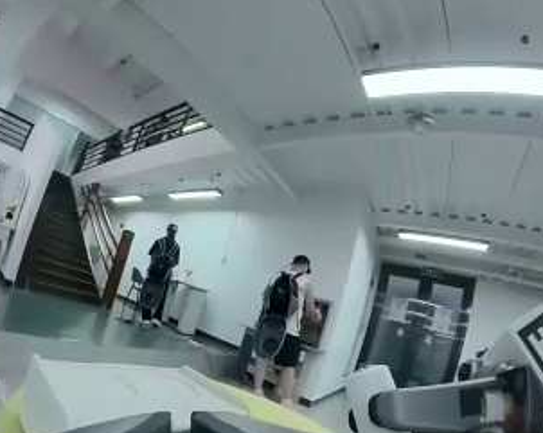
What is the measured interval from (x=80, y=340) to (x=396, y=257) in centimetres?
561.8

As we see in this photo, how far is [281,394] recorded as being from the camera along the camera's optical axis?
2644 millimetres

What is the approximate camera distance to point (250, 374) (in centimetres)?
303.3

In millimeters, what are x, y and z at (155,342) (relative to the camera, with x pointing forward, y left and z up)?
(2370, 1132, -1270)

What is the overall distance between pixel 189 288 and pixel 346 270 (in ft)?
7.29

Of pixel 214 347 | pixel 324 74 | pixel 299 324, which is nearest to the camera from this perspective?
pixel 324 74

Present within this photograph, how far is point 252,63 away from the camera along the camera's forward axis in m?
2.32

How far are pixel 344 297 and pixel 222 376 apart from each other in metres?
1.81

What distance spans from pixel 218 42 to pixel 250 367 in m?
3.41

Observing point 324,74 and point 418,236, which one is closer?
point 324,74

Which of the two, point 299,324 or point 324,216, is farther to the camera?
point 324,216

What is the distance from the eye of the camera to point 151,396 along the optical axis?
231 mm

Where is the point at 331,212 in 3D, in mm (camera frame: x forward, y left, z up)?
(3854, -806, 57)

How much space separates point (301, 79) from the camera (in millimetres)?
2420

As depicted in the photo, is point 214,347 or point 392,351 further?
point 392,351

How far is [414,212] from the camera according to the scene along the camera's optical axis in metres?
4.08

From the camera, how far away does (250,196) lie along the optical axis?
4464mm

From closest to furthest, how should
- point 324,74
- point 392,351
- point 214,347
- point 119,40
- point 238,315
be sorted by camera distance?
1. point 119,40
2. point 324,74
3. point 214,347
4. point 238,315
5. point 392,351

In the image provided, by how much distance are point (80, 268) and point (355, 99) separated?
4053 millimetres

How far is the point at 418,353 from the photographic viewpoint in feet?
15.76

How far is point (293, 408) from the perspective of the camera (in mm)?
2653

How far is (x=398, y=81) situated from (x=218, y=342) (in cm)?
358.3

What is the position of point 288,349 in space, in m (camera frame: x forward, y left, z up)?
(2.685, -0.238, -1.359)
